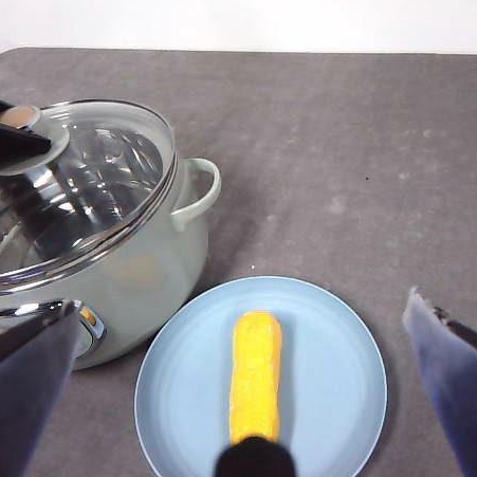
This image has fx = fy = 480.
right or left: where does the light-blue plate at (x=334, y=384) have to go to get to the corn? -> Left
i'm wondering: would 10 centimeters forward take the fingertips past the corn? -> No
